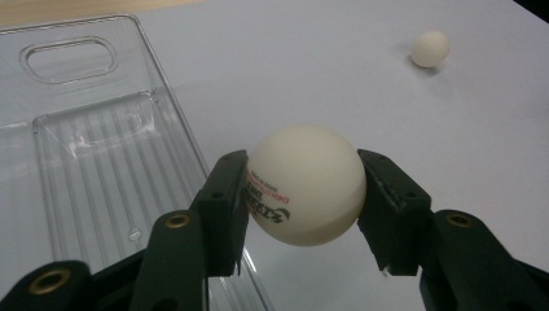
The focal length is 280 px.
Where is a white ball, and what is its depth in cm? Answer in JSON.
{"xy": [431, 43], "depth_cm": 30.5}
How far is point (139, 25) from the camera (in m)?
0.190
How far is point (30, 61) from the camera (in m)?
0.245
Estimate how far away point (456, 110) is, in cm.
30.3
